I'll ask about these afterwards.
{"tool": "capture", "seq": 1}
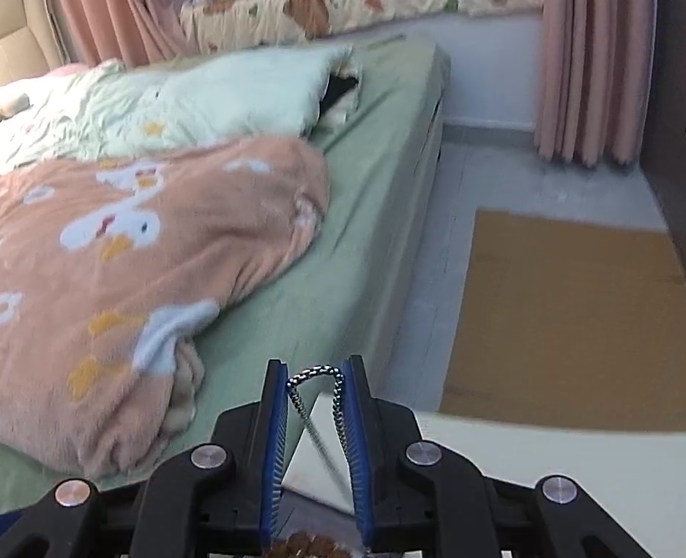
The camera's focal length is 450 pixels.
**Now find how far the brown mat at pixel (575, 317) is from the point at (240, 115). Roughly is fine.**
~92 centimetres

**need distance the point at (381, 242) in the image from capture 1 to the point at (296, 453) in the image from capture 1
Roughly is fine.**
~39 centimetres

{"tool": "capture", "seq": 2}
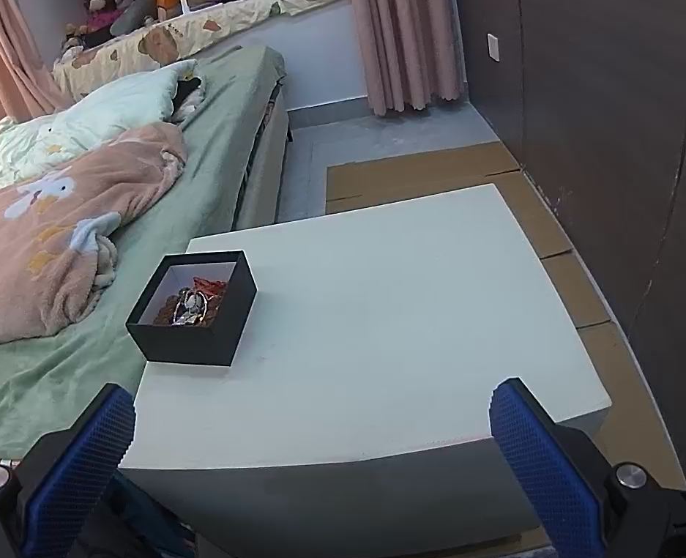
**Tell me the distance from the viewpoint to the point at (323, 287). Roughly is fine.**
~51 centimetres

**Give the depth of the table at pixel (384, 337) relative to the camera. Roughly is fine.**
~44 centimetres

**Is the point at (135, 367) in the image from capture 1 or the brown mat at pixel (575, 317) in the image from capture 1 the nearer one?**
the point at (135, 367) in the image from capture 1

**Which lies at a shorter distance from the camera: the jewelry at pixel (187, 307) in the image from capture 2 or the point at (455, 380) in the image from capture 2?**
the point at (455, 380) in the image from capture 2

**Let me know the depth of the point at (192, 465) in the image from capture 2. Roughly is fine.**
~36 centimetres

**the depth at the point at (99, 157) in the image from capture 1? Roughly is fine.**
~88 centimetres

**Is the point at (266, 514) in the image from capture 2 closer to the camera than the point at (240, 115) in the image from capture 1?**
yes

